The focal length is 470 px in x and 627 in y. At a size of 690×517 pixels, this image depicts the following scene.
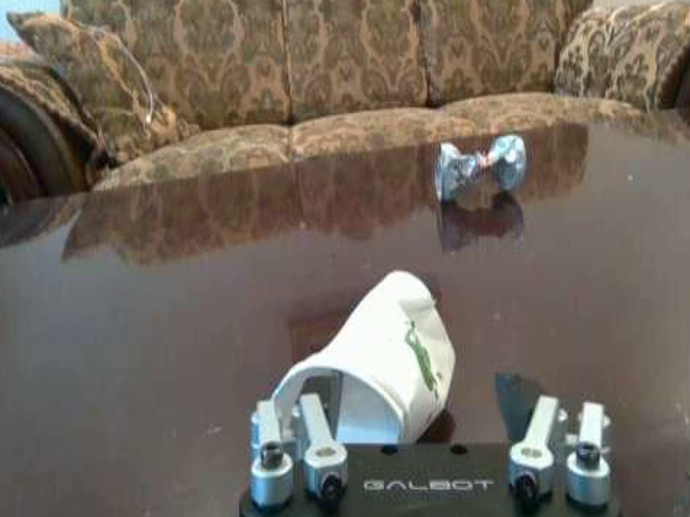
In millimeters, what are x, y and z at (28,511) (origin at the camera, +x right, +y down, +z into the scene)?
(-144, 87, 231)

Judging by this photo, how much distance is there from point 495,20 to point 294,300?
1662 millimetres

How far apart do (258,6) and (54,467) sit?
165.1 centimetres

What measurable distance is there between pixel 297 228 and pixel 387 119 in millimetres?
901

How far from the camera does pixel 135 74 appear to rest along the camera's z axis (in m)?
1.460

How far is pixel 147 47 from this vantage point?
1664mm

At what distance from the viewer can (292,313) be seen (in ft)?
1.204

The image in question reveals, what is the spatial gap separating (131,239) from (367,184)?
0.964ft

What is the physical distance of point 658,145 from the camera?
0.687m

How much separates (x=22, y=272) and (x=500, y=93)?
1661 mm

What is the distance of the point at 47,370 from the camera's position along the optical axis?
1.114 ft

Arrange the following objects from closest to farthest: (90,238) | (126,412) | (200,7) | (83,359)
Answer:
(126,412)
(83,359)
(90,238)
(200,7)

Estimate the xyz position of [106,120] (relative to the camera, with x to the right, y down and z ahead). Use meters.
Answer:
(-0.634, -0.278, 1.311)

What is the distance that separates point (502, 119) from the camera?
1349mm

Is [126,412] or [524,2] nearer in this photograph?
[126,412]

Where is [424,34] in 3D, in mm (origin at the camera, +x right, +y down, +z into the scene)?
(305, -648, 1768)

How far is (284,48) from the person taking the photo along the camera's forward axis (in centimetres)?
173.1

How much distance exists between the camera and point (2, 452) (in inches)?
10.64

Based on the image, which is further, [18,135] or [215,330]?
[18,135]

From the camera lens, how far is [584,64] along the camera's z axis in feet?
5.366

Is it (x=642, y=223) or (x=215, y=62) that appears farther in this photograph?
(x=215, y=62)

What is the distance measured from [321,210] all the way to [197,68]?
1.296m

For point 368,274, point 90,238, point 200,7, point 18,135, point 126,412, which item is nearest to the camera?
point 126,412
